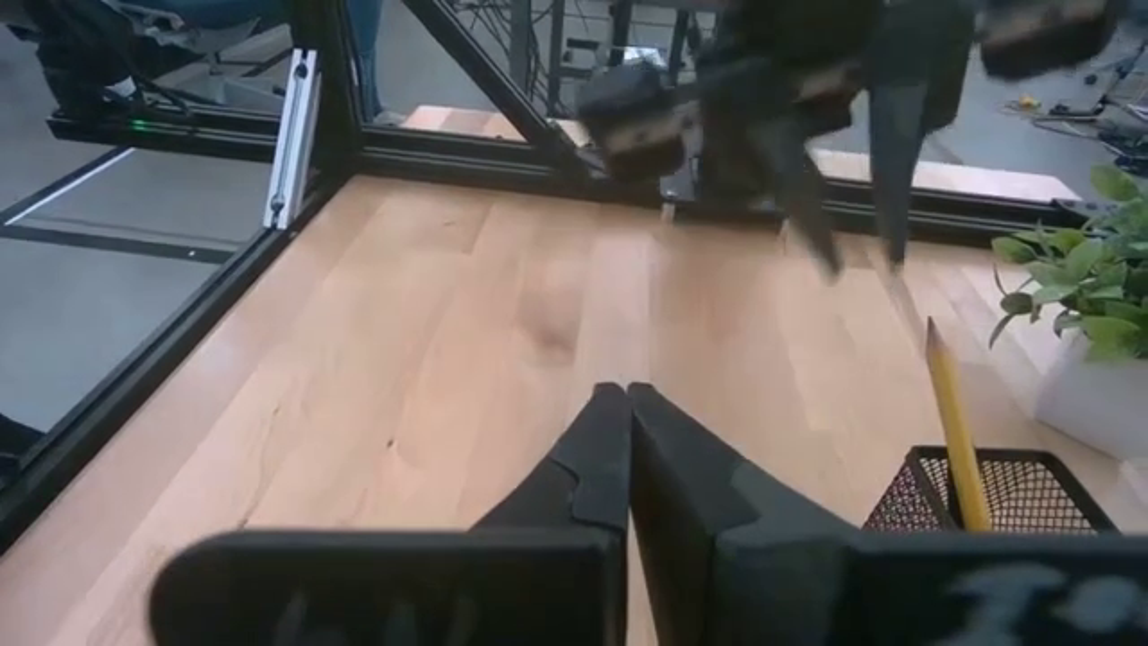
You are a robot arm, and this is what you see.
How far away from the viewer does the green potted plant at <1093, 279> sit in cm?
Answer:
29.4 cm
